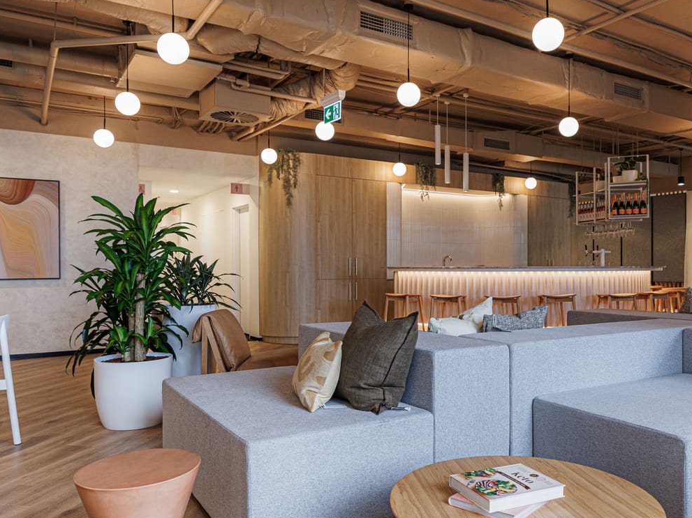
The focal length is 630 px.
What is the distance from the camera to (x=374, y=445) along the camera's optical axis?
2700 millimetres

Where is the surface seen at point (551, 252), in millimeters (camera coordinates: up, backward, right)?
(149, -12766, 4354)

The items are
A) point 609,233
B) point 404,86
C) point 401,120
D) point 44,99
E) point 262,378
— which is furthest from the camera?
point 609,233

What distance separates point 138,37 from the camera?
17.7ft

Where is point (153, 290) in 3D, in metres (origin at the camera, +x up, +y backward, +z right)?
(-0.22, -4.59, -1.32)

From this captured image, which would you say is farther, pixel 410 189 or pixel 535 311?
pixel 410 189

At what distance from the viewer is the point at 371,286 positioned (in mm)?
10283

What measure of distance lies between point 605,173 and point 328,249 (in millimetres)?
4646

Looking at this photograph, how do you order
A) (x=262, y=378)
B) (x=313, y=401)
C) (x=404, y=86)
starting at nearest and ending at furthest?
(x=313, y=401) → (x=262, y=378) → (x=404, y=86)

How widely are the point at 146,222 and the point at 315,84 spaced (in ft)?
11.1

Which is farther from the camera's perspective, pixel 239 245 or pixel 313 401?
pixel 239 245

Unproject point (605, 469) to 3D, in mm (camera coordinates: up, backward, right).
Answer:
(-946, -2695, 1171)

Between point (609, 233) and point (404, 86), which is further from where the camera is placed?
point (609, 233)

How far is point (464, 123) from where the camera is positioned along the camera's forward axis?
10097 millimetres

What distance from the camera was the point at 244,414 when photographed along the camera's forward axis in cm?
286

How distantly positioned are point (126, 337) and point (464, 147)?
6.69 metres

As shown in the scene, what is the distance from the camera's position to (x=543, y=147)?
10.9 meters

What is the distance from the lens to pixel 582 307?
966 centimetres

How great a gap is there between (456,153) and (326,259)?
285 cm

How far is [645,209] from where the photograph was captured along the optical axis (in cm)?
952

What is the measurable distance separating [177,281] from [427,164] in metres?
6.53

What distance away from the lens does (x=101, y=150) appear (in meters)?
8.95

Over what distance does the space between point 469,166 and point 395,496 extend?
33.9 ft
